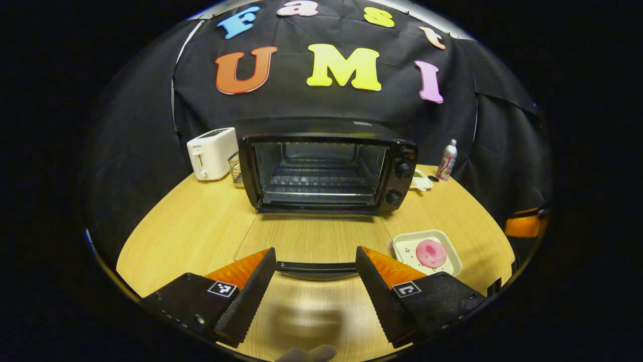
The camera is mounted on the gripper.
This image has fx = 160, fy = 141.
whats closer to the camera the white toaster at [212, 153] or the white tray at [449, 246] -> The white tray.
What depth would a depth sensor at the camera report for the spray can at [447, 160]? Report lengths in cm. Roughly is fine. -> 44cm.
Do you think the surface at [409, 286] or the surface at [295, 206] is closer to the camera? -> The surface at [409, 286].
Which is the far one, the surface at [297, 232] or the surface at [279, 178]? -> The surface at [279, 178].
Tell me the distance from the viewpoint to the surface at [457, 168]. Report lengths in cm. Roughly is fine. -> 64cm.
